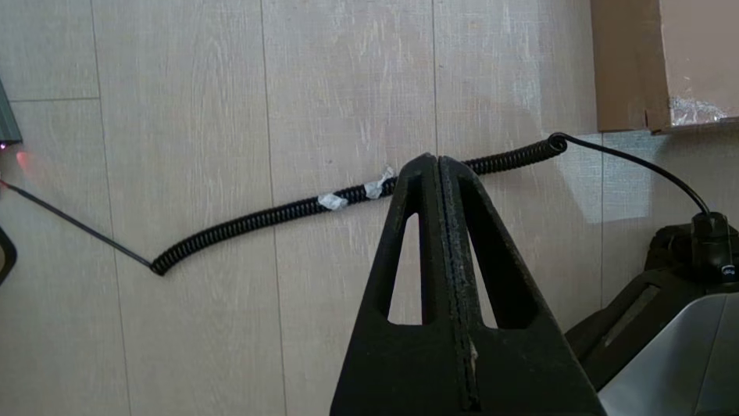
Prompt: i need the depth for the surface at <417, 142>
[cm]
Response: 63

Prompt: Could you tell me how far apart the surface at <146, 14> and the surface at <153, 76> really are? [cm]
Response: 7

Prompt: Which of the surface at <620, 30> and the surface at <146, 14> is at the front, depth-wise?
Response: surface at <620, 30>

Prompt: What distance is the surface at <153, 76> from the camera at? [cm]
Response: 63

